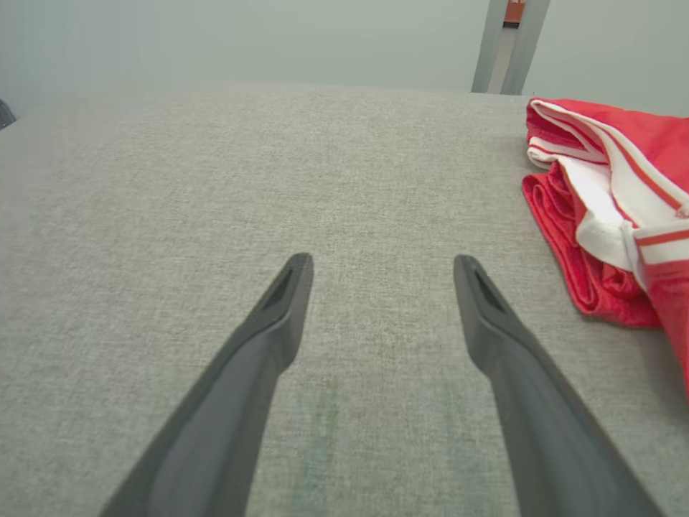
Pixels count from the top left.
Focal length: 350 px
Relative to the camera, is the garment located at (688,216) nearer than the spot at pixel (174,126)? Yes
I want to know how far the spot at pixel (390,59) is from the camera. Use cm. 61.7 centimeters
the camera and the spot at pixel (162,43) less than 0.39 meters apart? No
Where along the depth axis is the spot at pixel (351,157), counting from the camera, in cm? 25.1 centimeters
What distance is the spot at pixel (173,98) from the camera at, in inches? 13.7 inches
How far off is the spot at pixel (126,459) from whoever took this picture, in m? 0.132 meters
